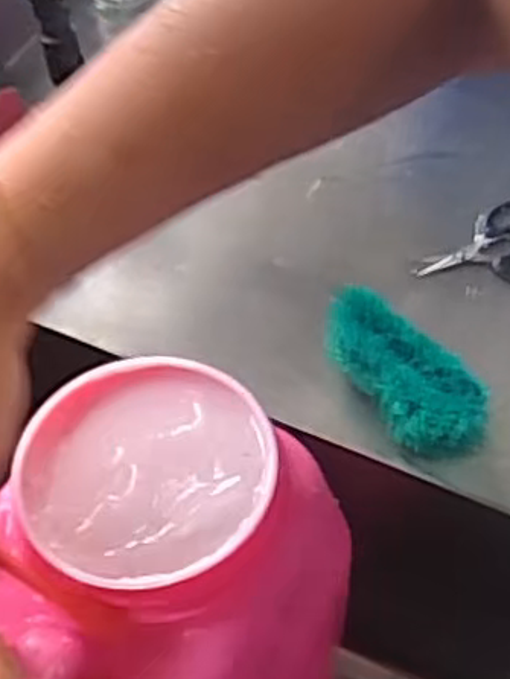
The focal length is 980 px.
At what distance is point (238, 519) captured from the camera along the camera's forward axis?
41.2 centimetres

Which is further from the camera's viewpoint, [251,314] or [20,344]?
[251,314]

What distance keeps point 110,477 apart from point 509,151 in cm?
43.2

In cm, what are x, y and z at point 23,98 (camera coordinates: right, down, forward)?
(-16.8, -17.6, 76.0)

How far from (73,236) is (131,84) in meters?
0.055

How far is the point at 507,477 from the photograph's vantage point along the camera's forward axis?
22.87 inches

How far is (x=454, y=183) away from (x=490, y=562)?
0.993 ft

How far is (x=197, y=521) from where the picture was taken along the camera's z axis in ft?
1.356

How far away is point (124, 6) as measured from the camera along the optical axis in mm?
856

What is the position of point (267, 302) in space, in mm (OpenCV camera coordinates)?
(9, -24, 659)

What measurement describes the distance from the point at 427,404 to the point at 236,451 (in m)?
0.179

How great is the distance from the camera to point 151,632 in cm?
40.8

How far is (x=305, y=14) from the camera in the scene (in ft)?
1.107

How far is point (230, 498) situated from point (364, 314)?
22.5cm

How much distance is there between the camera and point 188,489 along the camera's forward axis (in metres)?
0.423

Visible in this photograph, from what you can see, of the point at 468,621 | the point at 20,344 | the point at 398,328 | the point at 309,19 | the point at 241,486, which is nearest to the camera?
the point at 309,19

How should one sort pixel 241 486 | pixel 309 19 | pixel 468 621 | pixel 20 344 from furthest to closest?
pixel 468 621, pixel 241 486, pixel 20 344, pixel 309 19

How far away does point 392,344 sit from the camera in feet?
1.962

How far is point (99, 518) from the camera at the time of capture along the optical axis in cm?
41.6

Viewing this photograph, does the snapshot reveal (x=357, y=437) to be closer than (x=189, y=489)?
No

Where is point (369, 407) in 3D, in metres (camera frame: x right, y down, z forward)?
(0.072, 0.043, 0.613)

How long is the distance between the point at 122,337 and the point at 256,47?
330 mm

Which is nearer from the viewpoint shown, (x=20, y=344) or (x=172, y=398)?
(x=20, y=344)
